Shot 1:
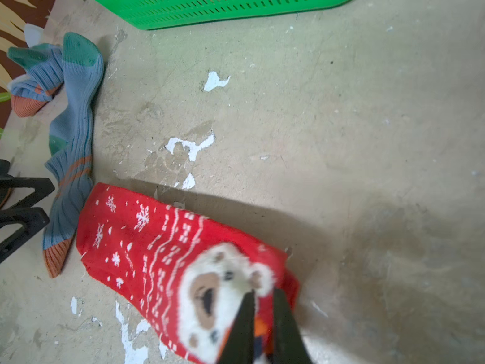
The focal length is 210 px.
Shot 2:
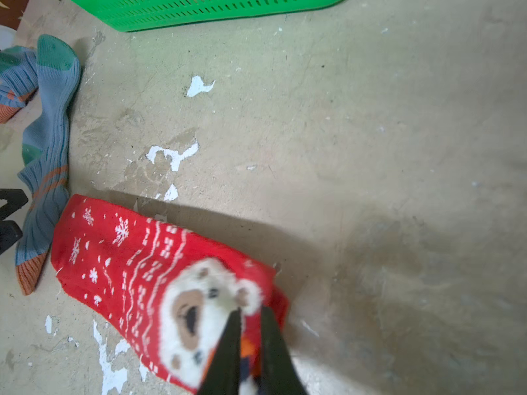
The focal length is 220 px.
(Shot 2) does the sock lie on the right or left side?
Left.

